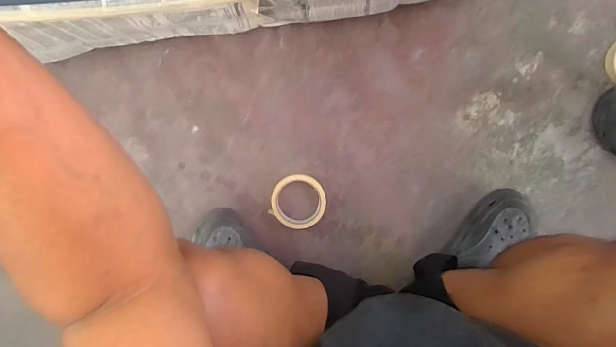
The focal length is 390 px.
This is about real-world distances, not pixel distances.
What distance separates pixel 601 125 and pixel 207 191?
0.695 metres

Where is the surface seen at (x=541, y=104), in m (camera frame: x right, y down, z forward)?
(0.409, -0.121, 0.686)

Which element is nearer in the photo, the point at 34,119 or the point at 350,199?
the point at 34,119

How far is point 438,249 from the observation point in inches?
28.02

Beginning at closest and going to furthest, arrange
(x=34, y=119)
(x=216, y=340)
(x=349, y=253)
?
1. (x=34, y=119)
2. (x=216, y=340)
3. (x=349, y=253)

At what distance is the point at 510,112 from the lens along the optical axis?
687 mm

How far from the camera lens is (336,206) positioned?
0.707 meters

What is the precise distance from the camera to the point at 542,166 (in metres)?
0.703

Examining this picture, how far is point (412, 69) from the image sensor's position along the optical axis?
2.197 feet

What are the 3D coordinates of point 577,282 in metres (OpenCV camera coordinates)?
(0.246, 0.100, 0.361)

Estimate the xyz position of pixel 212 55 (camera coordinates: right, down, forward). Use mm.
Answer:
(-165, -203, 658)

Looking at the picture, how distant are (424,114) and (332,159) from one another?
0.180 meters

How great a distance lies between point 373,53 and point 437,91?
13.0 centimetres

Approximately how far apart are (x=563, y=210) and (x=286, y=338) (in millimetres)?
596

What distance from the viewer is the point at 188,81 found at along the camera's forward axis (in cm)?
66.4

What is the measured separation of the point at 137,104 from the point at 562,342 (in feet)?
2.210

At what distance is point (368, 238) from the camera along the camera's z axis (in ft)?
2.370

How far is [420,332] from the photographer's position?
35.7 centimetres

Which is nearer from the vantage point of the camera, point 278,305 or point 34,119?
point 34,119

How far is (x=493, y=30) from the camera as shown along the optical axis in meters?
0.663

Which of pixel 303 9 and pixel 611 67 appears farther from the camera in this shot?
pixel 611 67

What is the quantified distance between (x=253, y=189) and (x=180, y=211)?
13.9cm

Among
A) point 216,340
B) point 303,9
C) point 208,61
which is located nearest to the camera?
point 216,340
